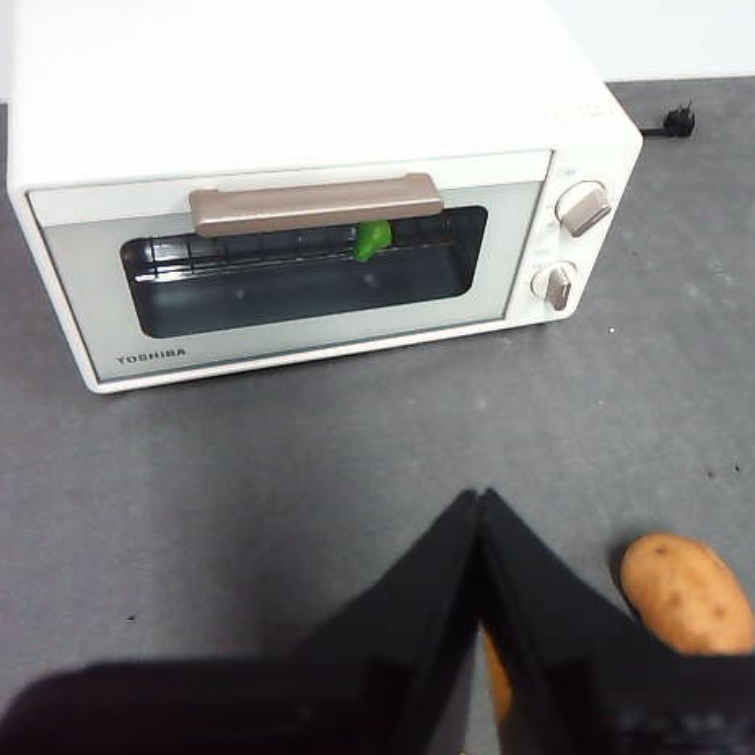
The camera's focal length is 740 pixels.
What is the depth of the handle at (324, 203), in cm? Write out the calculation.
Actual size ≈ 13.1 cm
Edge pixels: (193, 214), (438, 195)
Apparent size = √((438 − 193)² + (214 − 195)²) = 246 px
Depth = focal length × actual size / apparent size = 740 × 13.1 / 246 = 39.4 cm
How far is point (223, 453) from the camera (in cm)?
51.7
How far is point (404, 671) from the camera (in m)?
0.071
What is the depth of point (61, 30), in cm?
43.9
